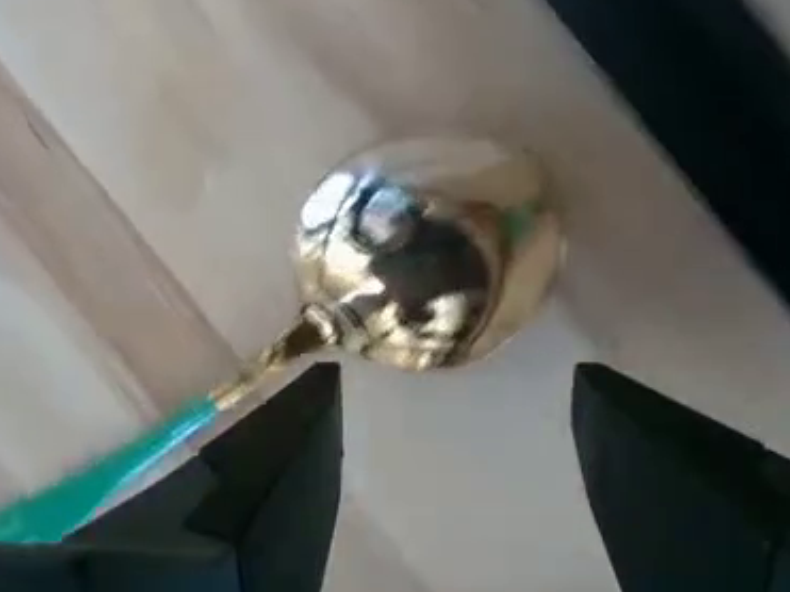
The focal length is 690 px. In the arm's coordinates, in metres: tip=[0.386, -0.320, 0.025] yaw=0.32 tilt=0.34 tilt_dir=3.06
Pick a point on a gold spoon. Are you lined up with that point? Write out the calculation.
Gold spoon: at (429, 241)
Going straight down, the gripper lands at: (492, 344)
Gap right in the image ≈ -0.007 m
Gap up in the image ≈ 0.024 m
Image right, in the arm's axes = (cos(yaw), sin(yaw)) = (cos(0.32), sin(0.32)) = (0.949, 0.315)
Image up, in the arm's axes = (-sin(yaw), cos(yaw)) = (-0.315, 0.949)
Move = gap right * image right + gap up * image up = -0.007 * (0.949, 0.315) + 0.024 * (-0.315, 0.949) = (-0.014, 0.021) m
Target = tip + move = (0.386, -0.320) + (-0.014, 0.021) = (0.372, -0.299) m
Distance to move = sqrt((-0.014)^2 + 0.021^2) = 0.025 m
Lined up (within 0.02 m)? 0.025 >= 0.02, so no
